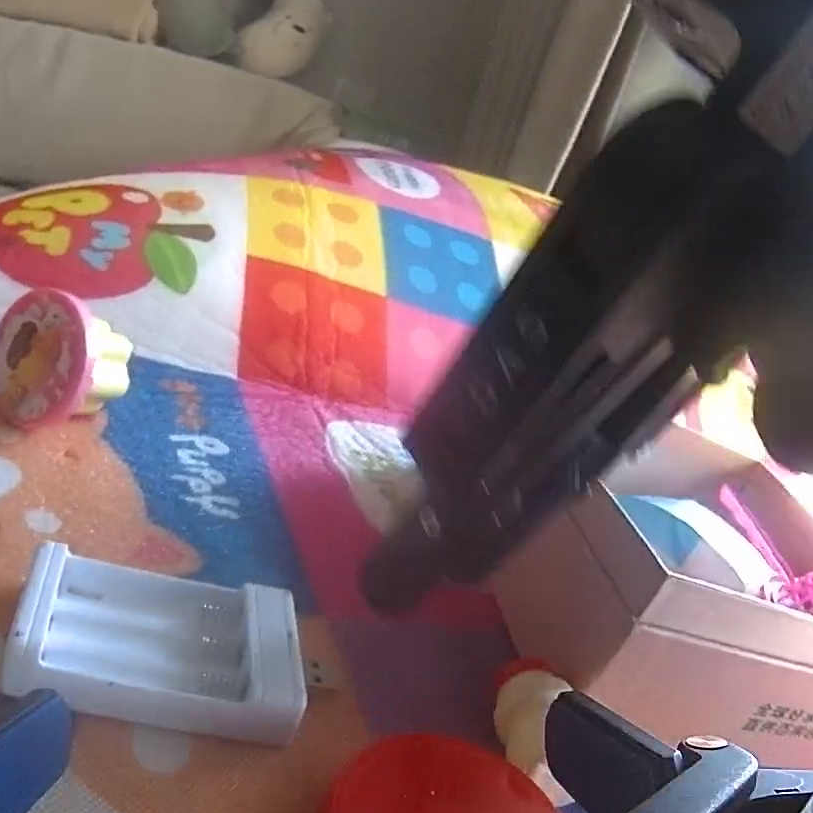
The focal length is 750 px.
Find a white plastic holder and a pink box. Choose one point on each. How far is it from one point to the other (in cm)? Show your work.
White plastic holder: at (127, 642), depth ≈ 19.0 cm
Pink box: at (688, 656), depth ≈ 20.7 cm
Offset in the image plane ≈ 16.5 cm
Depth offset = 20.7 - 19.0 = 1.7 cm
Straight-line distance = √(offset in the image plane² + depth offset²) = √(16.5² + 1.7²) = 16.6 cm
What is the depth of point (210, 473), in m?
0.307
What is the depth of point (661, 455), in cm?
38.9
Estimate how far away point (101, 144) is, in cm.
102.9
